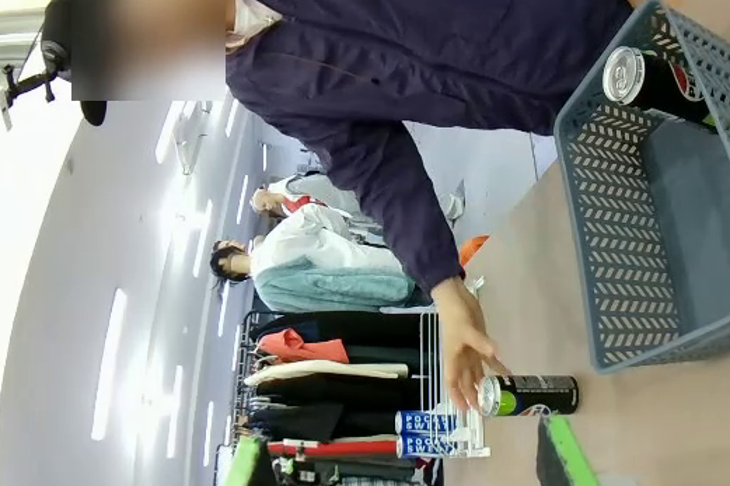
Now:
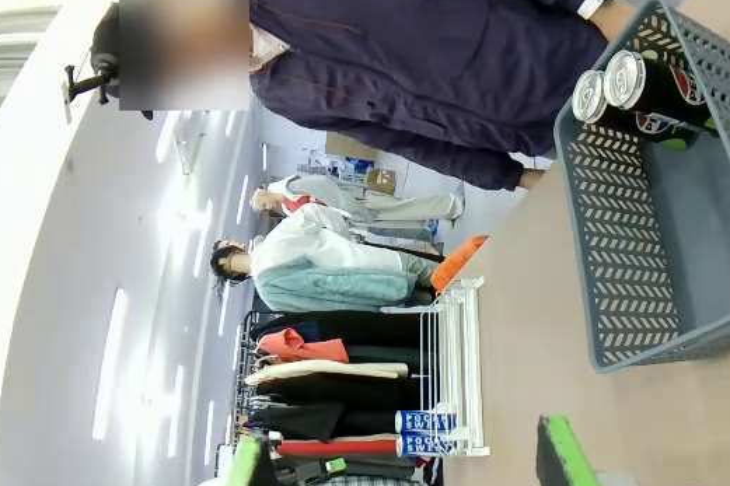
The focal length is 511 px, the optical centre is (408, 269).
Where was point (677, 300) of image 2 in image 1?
[678, 300]
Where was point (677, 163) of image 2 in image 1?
[677, 160]
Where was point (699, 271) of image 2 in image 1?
[700, 271]
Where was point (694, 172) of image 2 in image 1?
[694, 172]
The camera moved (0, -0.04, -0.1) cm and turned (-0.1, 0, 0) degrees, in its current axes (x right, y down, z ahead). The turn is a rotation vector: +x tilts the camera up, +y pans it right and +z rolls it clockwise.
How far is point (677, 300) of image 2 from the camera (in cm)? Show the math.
Match in image 1: (678, 300)
Lens distortion: too large to triangulate
Depth by eye ≈ 48.5 cm
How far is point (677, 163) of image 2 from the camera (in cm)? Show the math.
Match in image 1: (677, 160)
Lens distortion: too large to triangulate
Depth by eye ≈ 50.6 cm
